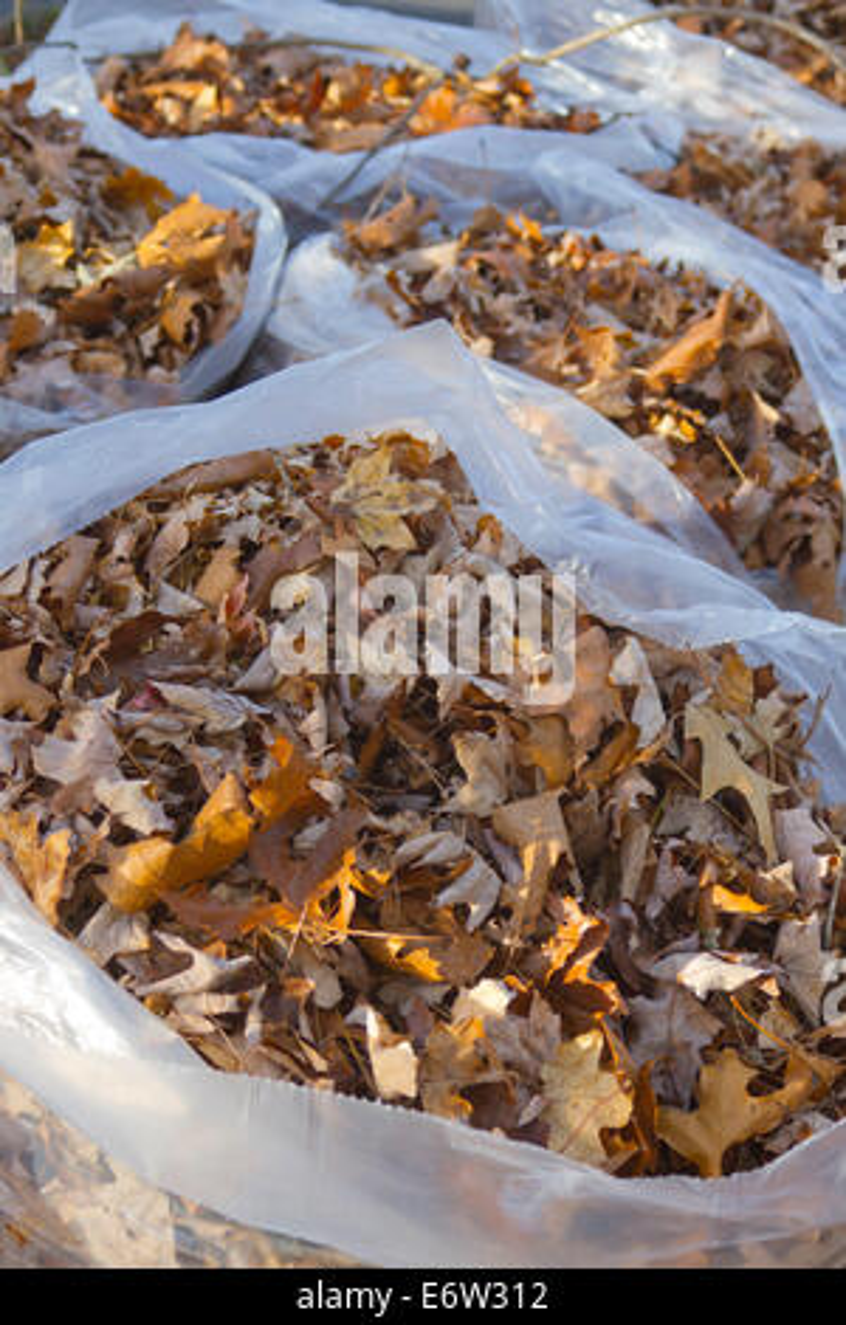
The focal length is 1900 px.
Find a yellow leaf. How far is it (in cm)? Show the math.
Location: (187, 855)
Edges: (108, 897), (246, 810)
Size in the image = √((246 − 108)² + (897 − 810)²) = 163 px
Real size ≈ 9.9 cm
Distance = focal length × real size / size in the image = 1900 × 9.9 / 163 = 115.4 cm
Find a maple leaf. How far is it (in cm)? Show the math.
Location: (731, 771)
Edges: (689, 703), (774, 861)
Size in the image = √((774 − 689)² + (861 − 703)²) = 179 px
Real size ≈ 12.0 cm
Distance = focal length × real size / size in the image = 1900 × 12.0 / 179 = 127.4 cm
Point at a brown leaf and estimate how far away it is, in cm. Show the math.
Location: (731, 1112)
Edges: (669, 1143), (807, 1069)
Size in the image = √((807 − 669)² + (1143 − 1069)²) = 157 px
Real size ≈ 9.3 cm
Distance = focal length × real size / size in the image = 1900 × 9.3 / 157 = 112.5 cm
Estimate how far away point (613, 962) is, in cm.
120.3
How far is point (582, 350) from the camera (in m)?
1.721
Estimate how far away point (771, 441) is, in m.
1.678
